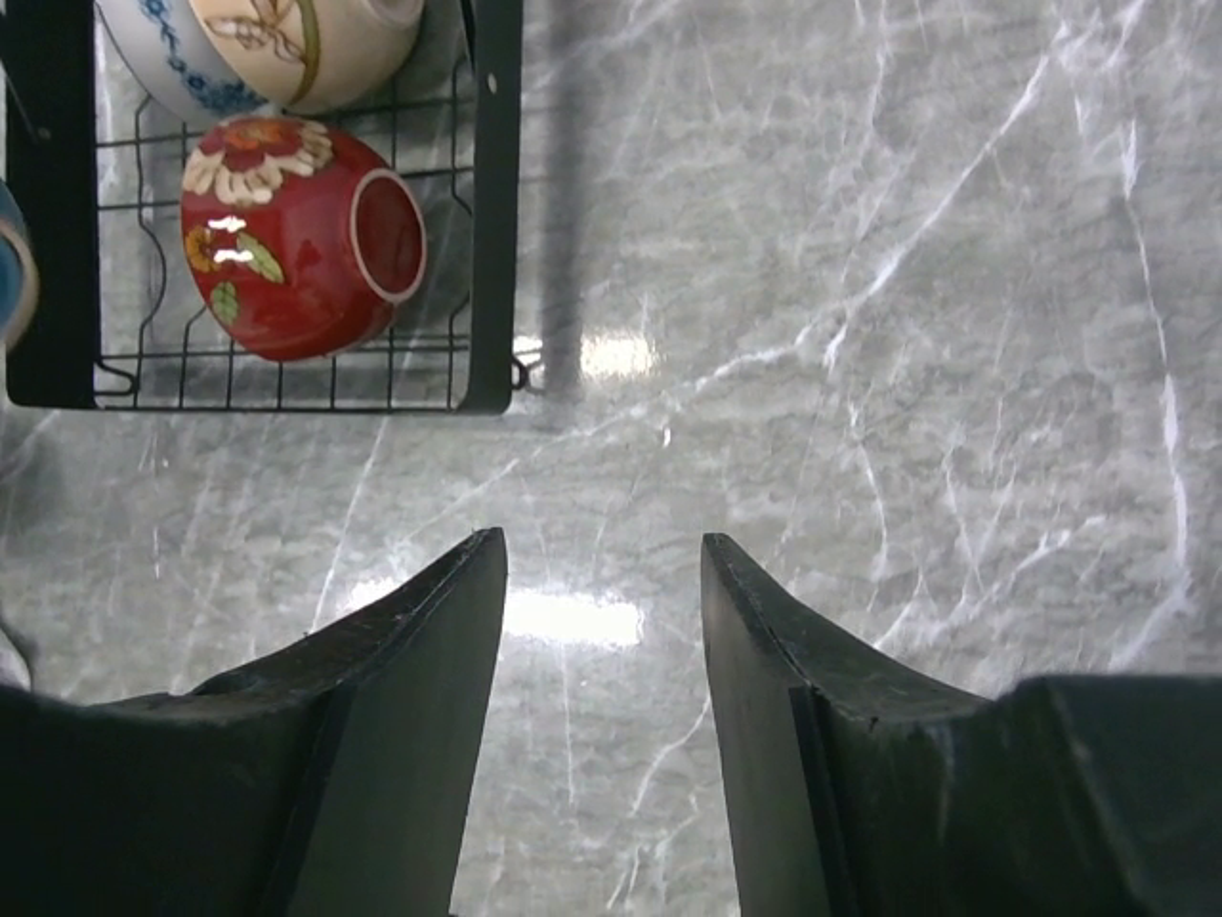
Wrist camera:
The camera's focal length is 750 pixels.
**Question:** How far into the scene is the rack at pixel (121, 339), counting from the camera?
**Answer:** ~48.0 cm

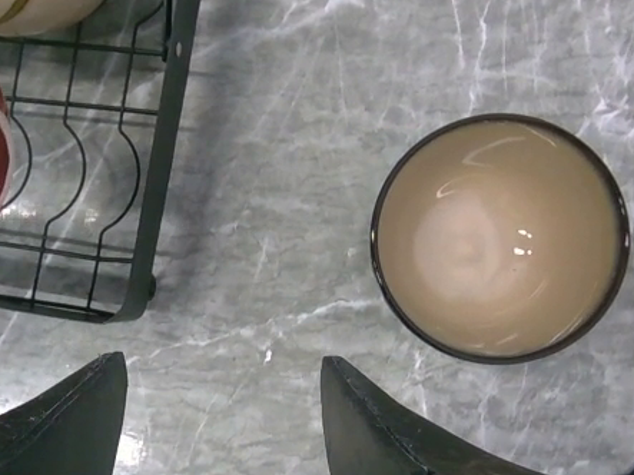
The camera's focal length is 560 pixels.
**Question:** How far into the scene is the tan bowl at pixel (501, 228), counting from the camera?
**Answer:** ~32.9 cm

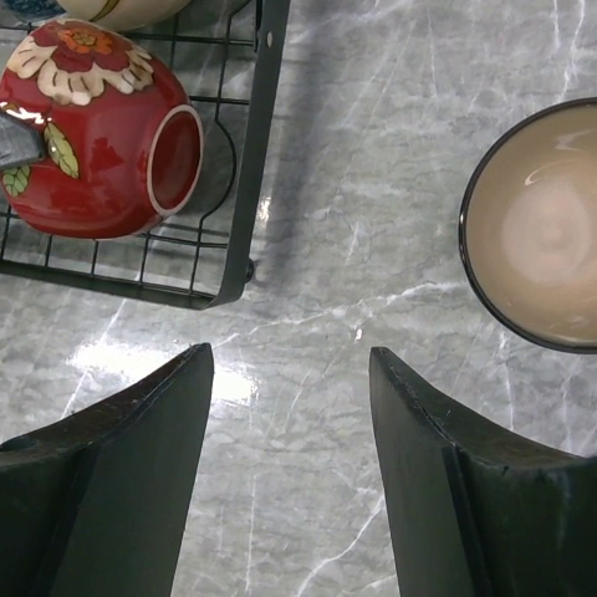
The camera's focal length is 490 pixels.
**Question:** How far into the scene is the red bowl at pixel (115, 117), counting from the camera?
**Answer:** ~23.2 cm

